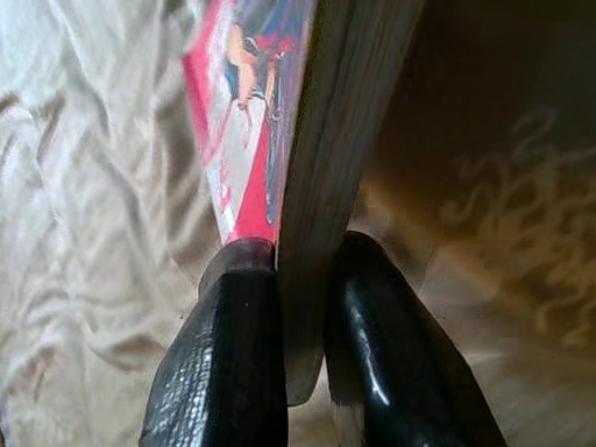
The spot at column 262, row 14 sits 14.7 cm from the camera.
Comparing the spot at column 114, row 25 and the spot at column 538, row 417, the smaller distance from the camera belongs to the spot at column 538, row 417.
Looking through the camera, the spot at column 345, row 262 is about 7.5 cm away.
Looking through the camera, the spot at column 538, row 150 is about 12.0 cm away.
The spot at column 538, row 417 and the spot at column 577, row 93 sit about 8.8 cm from each other.
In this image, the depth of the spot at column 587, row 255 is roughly 11.6 cm.
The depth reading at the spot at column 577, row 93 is 11.4 cm.
